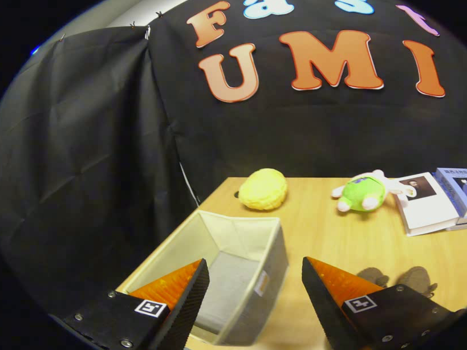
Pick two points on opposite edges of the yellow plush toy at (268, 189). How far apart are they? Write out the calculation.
Physical span ≈ 15.0 cm
Edges: (239, 189), (287, 189)
Span in pixels = 287 − 239 = 48 px
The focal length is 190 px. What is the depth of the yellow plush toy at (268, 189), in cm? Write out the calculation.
Distance = focal length × physical span / span in pixels = 190 × 15.0 / 48 = 59.4 cm
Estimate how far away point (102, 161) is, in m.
0.652
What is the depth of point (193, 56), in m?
0.697
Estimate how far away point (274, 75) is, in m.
0.631
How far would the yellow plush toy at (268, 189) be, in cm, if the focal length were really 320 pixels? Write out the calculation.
Distance = focal length × physical span / span in pixels = 320 × 15.0 / 48 = 100.0 cm
